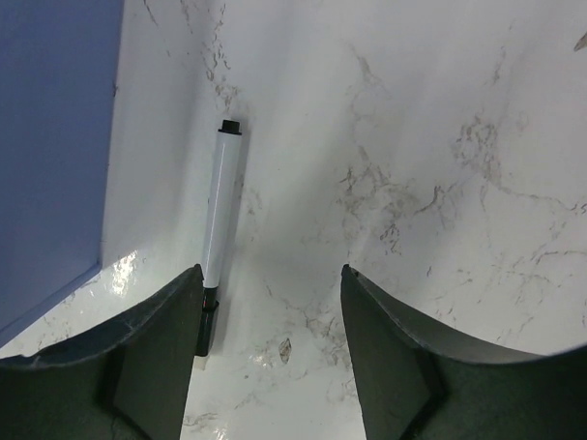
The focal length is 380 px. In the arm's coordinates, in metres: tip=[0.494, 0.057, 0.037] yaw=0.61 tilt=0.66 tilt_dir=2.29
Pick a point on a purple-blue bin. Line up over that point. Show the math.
Purple-blue bin: pixel (36, 137)
Where the gripper would land: (275, 261)
Offset right in the picture ≈ -0.069 m
Offset up in the picture ≈ 0.055 m
Picture right, in the arm's axes = (cos(yaw), sin(yaw)) = (cos(0.61), sin(0.61)) = (0.820, 0.573)
Picture up, in the arm's axes = (-sin(yaw), cos(yaw)) = (-0.573, 0.820)
Move = offset right * picture right + offset up * picture up = -0.069 * (0.820, 0.573) + 0.055 * (-0.573, 0.820) = (-0.088, 0.006) m
Target = tip + move = (0.494, 0.057) + (-0.088, 0.006) = (0.406, 0.063) m
Length of the move = sqrt((-0.088)^2 + 0.006^2) = 0.088 m
Lined up already (within 0.02 m)? 0.088 >= 0.02, so no
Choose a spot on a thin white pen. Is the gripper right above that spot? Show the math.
Thin white pen: pixel (218, 224)
Where the gripper would land: (275, 261)
Offset right in the picture ≈ -0.024 m
Offset up in the picture ≈ 0.018 m
Picture right, in the arm's axes = (cos(yaw), sin(yaw)) = (cos(0.61), sin(0.61)) = (0.820, 0.573)
Picture up, in the arm's axes = (-sin(yaw), cos(yaw)) = (-0.573, 0.820)
Move = offset right * picture right + offset up * picture up = -0.024 * (0.820, 0.573) + 0.018 * (-0.573, 0.820) = (-0.030, 0.001) m
Target = tip + move = (0.494, 0.057) + (-0.030, 0.001) = (0.464, 0.058) m
Length of the move = sqrt((-0.030)^2 + 0.001^2) = 0.030 m
Lined up (within 0.02 m)? 0.030 >= 0.02, so no
